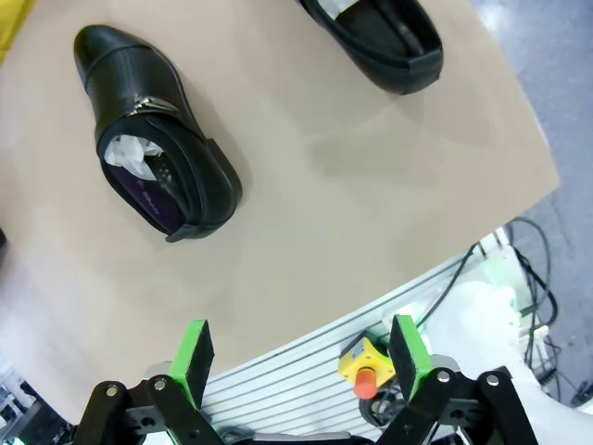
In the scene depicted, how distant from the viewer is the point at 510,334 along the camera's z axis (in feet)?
1.232

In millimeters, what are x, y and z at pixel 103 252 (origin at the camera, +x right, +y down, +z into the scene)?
(-265, 32, 410)

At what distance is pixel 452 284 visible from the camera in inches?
18.36

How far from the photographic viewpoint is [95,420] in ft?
0.224

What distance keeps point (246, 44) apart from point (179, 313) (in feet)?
1.117

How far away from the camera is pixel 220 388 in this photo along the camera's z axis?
0.673 meters

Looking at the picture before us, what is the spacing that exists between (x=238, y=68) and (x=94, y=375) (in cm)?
60.9

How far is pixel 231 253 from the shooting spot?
0.377 m

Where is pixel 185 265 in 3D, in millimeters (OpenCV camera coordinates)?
(-135, 44, 393)

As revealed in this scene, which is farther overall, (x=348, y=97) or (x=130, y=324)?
(x=130, y=324)

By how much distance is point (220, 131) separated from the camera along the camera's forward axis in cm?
32.5

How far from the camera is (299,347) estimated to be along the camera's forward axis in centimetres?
58.9

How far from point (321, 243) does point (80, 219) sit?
1.069 ft

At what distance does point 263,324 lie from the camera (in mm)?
410

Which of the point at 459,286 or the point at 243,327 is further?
the point at 459,286

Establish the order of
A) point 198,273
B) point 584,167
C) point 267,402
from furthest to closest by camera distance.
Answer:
point 584,167
point 267,402
point 198,273

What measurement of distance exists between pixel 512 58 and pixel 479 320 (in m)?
1.060

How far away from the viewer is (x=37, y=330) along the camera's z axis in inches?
20.77

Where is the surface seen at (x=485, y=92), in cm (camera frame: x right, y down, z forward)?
(18.1, -13.2, 27.0)

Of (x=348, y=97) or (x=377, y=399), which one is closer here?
(x=348, y=97)

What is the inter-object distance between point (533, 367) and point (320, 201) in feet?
1.770

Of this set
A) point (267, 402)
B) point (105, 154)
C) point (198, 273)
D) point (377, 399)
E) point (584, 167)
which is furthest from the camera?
point (584, 167)
